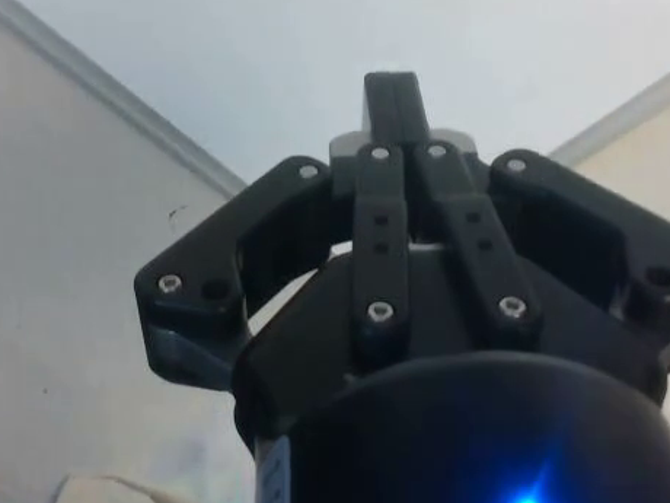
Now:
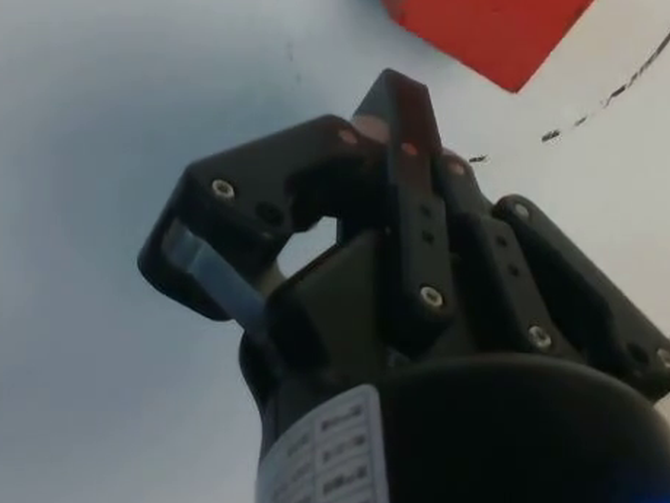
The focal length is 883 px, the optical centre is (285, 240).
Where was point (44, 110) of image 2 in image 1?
out of view
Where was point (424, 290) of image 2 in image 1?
moved
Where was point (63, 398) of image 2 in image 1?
out of view
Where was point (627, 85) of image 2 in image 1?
out of view
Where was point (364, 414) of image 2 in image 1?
moved
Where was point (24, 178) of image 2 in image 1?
out of view
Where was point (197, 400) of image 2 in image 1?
out of view
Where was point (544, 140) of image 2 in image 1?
out of view
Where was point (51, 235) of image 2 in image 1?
out of view
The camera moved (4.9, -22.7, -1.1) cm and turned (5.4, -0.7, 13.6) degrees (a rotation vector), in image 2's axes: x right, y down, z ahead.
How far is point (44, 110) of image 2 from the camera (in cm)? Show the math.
Same point in image 1: out of view, so can't triangulate
Depth by eye ≈ 32.5 cm
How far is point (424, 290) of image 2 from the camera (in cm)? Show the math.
Same point in image 1: it moved, so can't triangulate
Depth by eye ≈ 15.1 cm
